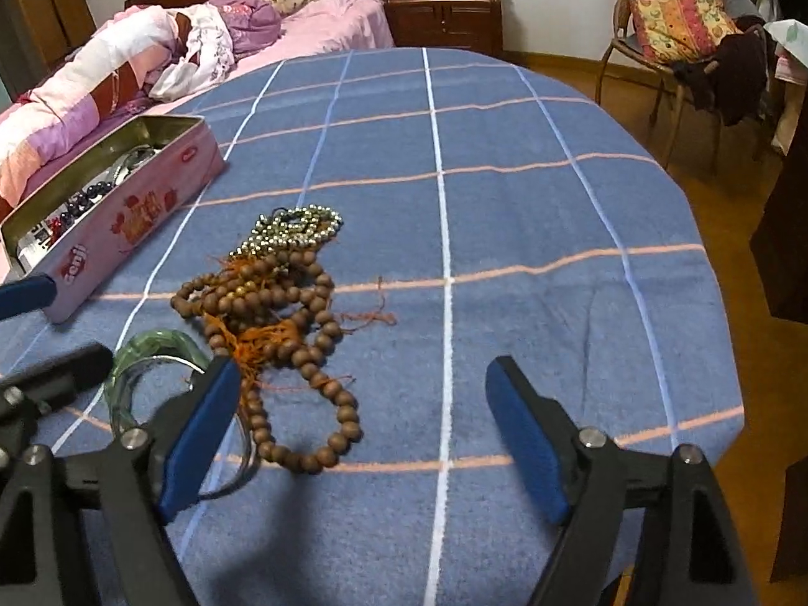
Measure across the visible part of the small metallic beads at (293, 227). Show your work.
Real size ≈ 5.7 cm
Opposite edges: (247, 237), (341, 218)
Size in pixels = √((341 − 247)² + (237 − 218)²) = 96 px
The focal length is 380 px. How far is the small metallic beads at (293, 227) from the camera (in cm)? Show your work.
Depth = focal length × real size ÷ size in pixels = 380 × 5.7 ÷ 96 = 22.6 cm
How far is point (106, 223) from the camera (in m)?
0.226
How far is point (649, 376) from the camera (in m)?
0.111
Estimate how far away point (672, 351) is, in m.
0.114
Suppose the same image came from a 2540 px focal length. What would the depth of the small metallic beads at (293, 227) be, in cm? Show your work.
Depth = focal length × real size ÷ size in pixels = 2540 × 5.7 ÷ 96 = 150.8 cm
